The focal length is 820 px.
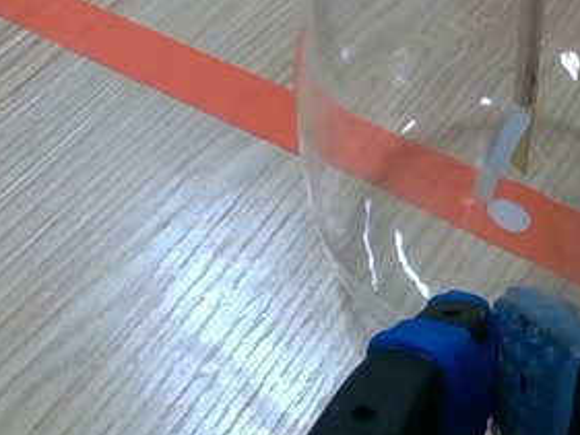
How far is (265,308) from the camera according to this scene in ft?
0.649

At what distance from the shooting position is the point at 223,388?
0.186 meters

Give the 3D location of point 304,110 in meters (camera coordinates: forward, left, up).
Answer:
(0.237, -0.005, 0.030)

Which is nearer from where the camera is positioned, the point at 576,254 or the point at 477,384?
the point at 477,384

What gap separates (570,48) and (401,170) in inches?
2.78

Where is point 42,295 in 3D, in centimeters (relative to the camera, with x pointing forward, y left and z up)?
(21.0, 6.0, -2.0)

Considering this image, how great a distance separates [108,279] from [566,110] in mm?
131

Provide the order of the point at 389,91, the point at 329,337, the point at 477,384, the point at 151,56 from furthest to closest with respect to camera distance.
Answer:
the point at 151,56 → the point at 389,91 → the point at 329,337 → the point at 477,384

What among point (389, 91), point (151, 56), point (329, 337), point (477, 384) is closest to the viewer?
point (477, 384)

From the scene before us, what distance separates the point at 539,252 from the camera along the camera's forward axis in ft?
0.636

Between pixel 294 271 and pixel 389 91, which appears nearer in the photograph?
pixel 294 271

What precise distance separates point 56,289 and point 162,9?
10.6 cm

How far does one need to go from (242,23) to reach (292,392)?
0.426 ft

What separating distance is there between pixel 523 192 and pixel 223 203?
0.257ft

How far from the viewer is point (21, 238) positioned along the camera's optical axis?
22.2 cm

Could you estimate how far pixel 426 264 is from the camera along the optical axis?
0.646 ft

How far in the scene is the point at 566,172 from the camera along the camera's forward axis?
20.9cm

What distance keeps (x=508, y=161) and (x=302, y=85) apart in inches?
2.61

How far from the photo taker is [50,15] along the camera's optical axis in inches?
10.96

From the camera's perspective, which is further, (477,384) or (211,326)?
(211,326)

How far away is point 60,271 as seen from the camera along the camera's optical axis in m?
0.214

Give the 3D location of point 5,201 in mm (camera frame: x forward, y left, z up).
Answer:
(231, 74, 4)

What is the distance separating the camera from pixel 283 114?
0.239 m
